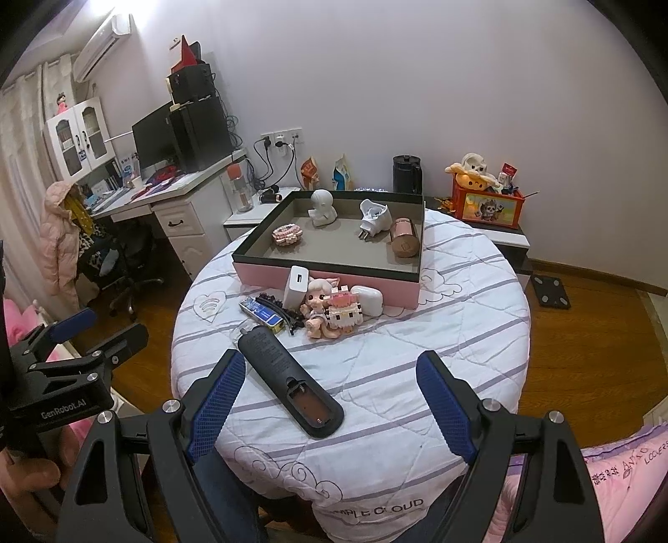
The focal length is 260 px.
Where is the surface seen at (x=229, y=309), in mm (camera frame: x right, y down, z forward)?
(-153, 36, 376)

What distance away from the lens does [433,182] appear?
1.178 metres

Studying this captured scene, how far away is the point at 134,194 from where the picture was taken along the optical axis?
4.004ft

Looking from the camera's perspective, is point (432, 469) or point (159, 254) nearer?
point (432, 469)

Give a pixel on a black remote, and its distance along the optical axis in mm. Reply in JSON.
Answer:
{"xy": [288, 378], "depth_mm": 259}

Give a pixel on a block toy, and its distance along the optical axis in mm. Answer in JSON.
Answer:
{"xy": [345, 315], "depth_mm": 310}

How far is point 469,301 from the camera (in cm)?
32.3

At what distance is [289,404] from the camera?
24.5 centimetres

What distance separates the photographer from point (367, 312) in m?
0.327

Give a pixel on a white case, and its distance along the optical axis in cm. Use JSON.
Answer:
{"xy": [370, 301], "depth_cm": 31.6}

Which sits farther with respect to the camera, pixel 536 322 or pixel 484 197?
pixel 536 322

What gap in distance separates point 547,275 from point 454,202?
86.7 centimetres

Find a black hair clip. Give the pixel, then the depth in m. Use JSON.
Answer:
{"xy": [281, 308], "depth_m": 0.357}

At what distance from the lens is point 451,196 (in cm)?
119.2

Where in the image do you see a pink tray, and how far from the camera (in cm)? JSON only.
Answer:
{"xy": [390, 294], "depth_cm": 33.0}

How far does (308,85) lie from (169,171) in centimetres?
96.7

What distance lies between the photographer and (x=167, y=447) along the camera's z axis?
52 mm

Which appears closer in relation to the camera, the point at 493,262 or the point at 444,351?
the point at 444,351

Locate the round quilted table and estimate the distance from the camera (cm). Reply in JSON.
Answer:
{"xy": [397, 355], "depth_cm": 28.4}

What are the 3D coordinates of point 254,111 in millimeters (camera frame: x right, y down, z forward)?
(-410, -961, 1139)

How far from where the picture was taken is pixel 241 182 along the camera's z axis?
118.2 cm

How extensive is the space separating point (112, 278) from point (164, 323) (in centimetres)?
52.4

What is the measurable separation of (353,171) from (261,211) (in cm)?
52.8
